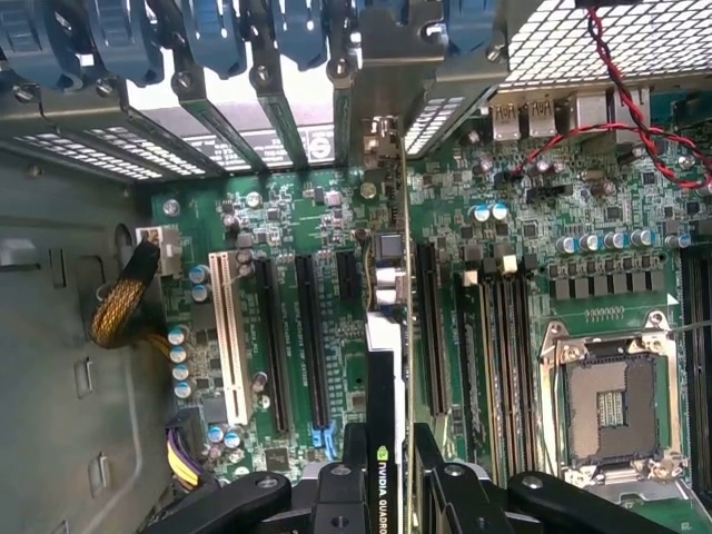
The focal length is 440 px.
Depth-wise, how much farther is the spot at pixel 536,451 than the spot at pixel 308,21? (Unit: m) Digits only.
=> 0.136
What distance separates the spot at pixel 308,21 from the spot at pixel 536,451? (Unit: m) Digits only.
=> 0.232
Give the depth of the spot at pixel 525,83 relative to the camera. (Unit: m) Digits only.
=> 0.186
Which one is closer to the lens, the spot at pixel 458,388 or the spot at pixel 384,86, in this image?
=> spot at pixel 384,86
